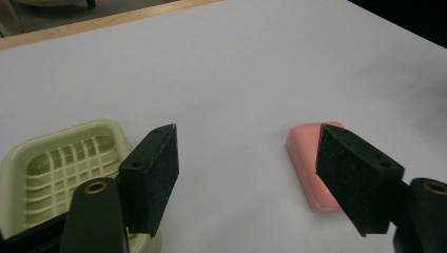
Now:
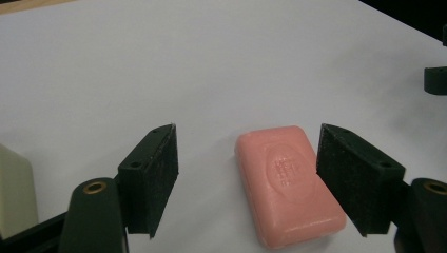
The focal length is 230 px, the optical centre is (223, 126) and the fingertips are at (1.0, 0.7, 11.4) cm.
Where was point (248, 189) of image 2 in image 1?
[301, 168]
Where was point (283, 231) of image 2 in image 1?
[331, 197]
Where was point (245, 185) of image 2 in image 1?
[297, 165]
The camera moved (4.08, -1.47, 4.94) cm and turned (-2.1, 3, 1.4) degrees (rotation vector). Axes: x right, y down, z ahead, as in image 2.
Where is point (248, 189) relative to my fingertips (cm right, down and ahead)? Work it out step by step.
Match in image 1: (301, 168)
Lens distortion: small
Corrected for the turn = (301, 168) rotated by (2.1, -3, -1.4) degrees = (288, 157)
Shift in x = 288 - 248 = 40 px
Pixels from centre = 288 - 223 = 65 px
Depth = (focal length × move right - pixels from centre × move ahead) / shift = (230 × 4.08 - 65 × 4.94) / 40 = (938.4 - 321.1) / 40 = 617.3 / 40 = 15.4 cm
Right of the camera = (x - centre x) × depth / focal length = (248 - 223) × 15.4 / 230 = 1.7 cm
Down from the camera = (y - centre y) × depth / focal length = (189 - 126) × 15.4 / 230 = 4.2 cm
From the fingertips = (right, down, depth) - fingertips = (1.7, 4.2, 15.4) - (1.0, 0.7, 11.4) = (0.7, 3.5, 4.0) cm
Is that point where the fingertips would close? no
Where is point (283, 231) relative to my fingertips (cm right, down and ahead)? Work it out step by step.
Match in image 1: (331, 197)
Lens distortion: small
Corrected for the turn = (331, 197) rotated by (2.1, -3, -1.4) degrees = (317, 184)
Shift in y = 184 - 231 = -47 px
Pixels from centre = 184 - 126 = 58 px
Depth = (focal length × move down - pixels from centre × move ahead) / shift = (230 × (-1.47) - 58 × 4.94) / (-47) = (-338.1 - 286.52) / (-47) = -624.62 / (-47) = 13.3 cm
Right of the camera = (x - centre x) × depth / focal length = (283 - 223) × 13.3 / 230 = 3.5 cm
Down from the camera = (y - centre y) × depth / focal length = (231 - 126) × 13.3 / 230 = 6.1 cm
From the fingertips = (right, down, depth) - fingertips = (3.5, 6.1, 13.3) - (1.0, 0.7, 11.4) = (2.5, 5.4, 1.9) cm
Is that point where the fingertips would close? no
